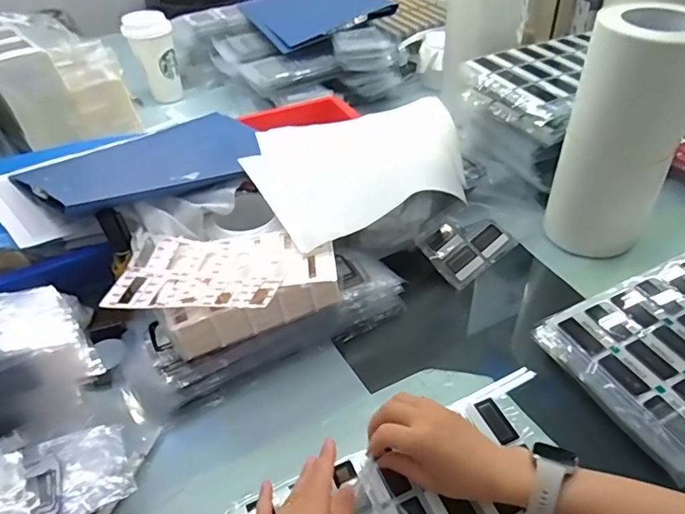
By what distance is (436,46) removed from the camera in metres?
1.055

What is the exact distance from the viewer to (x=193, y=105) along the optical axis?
110.4cm

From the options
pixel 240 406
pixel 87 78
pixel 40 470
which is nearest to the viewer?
pixel 40 470

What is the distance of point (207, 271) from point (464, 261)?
33.7cm

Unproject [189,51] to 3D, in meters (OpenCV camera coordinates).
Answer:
(-0.316, -0.428, 1.153)

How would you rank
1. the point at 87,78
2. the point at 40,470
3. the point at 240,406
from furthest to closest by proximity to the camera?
the point at 87,78, the point at 240,406, the point at 40,470

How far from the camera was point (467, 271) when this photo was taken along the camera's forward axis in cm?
65.8

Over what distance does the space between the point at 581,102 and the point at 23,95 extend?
83.9 cm

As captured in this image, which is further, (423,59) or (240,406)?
(423,59)

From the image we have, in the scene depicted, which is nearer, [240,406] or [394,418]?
[394,418]

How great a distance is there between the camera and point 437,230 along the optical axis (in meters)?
0.680

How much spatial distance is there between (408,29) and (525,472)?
1.005 metres

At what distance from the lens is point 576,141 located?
2.044 ft

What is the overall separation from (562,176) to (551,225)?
0.073 metres

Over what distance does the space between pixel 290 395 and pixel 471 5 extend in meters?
0.705

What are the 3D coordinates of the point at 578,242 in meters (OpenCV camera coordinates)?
(0.339, -0.019, 0.679)

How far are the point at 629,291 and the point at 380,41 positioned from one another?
2.144ft

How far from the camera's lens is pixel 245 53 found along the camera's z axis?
1.082 meters

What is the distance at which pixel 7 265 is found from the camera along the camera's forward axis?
0.584 m

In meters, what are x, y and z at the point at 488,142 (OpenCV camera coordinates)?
(0.237, -0.178, 0.791)

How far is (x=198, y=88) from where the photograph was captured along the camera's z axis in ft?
3.823

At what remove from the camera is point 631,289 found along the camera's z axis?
1.840ft
